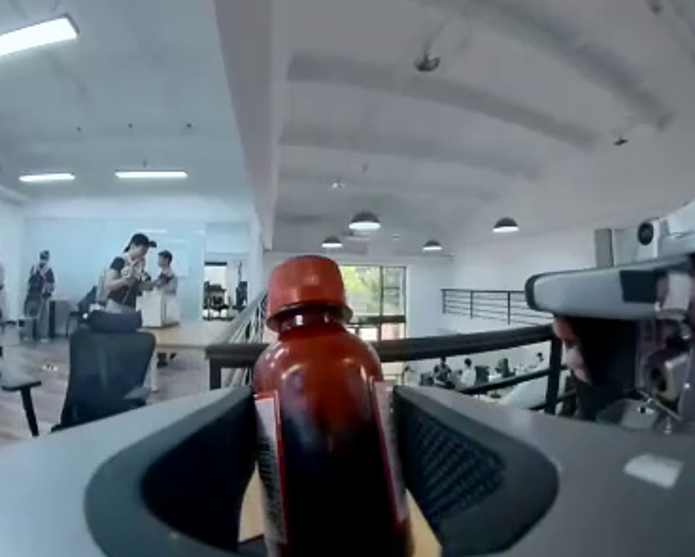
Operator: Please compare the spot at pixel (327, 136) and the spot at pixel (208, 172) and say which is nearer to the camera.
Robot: spot at pixel (327, 136)
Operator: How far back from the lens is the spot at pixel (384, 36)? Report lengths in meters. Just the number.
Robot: 2.46
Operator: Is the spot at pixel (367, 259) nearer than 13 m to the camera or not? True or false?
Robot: true
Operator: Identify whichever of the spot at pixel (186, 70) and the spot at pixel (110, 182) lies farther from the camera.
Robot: spot at pixel (110, 182)
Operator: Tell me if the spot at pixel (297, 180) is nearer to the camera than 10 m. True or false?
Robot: true
